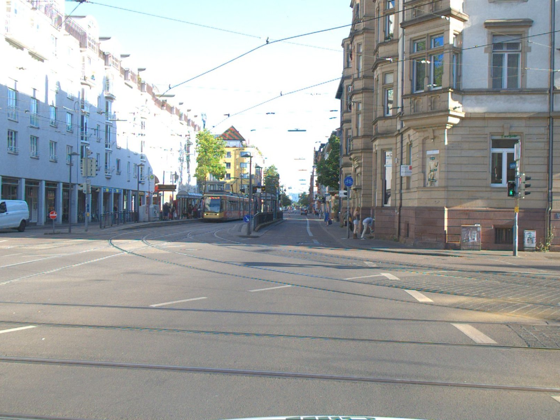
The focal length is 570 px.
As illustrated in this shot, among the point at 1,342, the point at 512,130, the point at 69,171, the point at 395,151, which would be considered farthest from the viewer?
the point at 69,171

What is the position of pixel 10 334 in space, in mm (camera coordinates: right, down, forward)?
(-3195, 1403, 6840)

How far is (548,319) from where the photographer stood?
8.13m

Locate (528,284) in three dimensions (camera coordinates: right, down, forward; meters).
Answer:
(5.38, 1.54, 12.07)

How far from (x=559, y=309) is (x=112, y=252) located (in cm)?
1349

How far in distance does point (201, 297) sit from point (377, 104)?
2509cm

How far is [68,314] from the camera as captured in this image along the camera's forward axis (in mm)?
8170

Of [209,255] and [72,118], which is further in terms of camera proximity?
[72,118]

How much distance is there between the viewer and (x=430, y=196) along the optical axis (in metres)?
24.3

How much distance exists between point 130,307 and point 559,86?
20713 millimetres

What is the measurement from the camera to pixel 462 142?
77.7ft

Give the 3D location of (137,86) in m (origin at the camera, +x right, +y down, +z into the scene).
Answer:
(-17.60, -14.51, 70.22)

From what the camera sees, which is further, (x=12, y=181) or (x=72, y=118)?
(x=72, y=118)

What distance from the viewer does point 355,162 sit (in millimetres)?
43673

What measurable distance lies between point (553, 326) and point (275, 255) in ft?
37.7

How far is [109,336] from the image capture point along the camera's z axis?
6.79 metres

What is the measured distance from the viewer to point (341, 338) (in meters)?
6.91

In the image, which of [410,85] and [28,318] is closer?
[28,318]

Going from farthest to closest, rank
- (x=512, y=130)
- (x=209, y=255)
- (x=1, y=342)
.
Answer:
(x=512, y=130)
(x=209, y=255)
(x=1, y=342)

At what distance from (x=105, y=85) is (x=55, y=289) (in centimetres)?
5284

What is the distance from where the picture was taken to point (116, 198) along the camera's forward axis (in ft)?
240

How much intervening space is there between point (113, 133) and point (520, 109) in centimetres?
4808

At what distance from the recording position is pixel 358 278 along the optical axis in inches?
496
